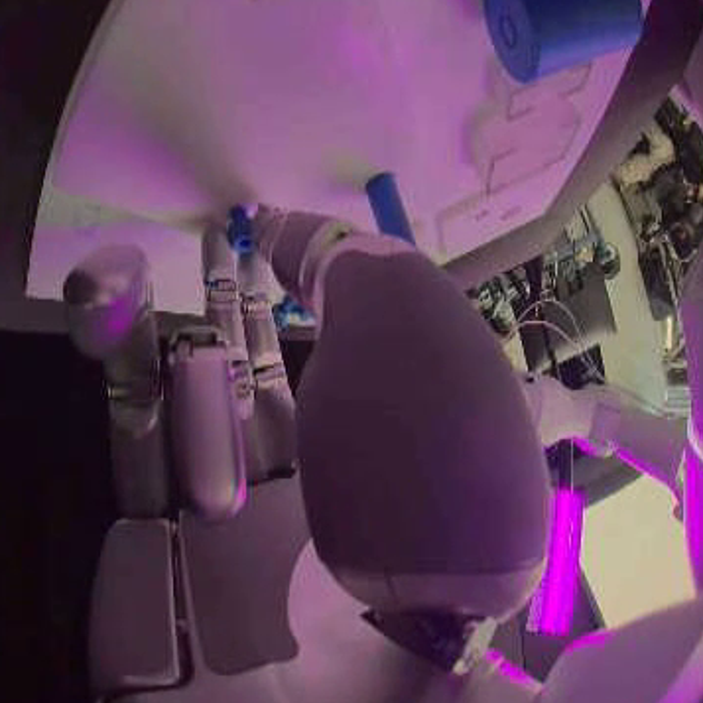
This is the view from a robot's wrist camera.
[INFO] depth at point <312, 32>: 5.8 centimetres.
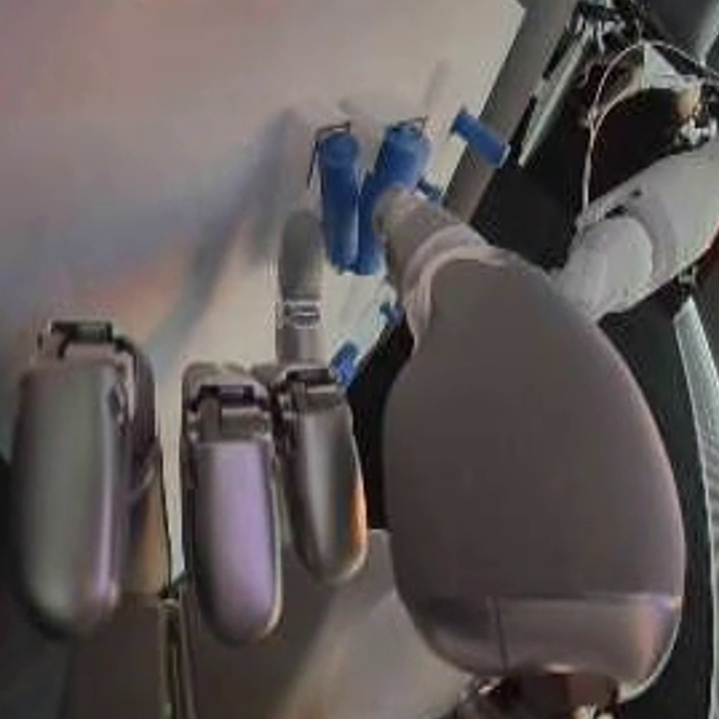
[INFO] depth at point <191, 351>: 13.7 centimetres.
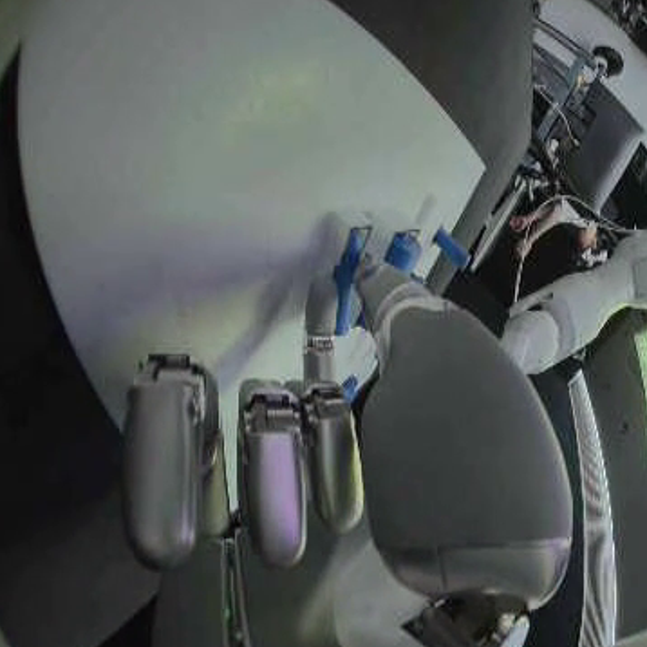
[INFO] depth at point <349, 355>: 28.0 centimetres.
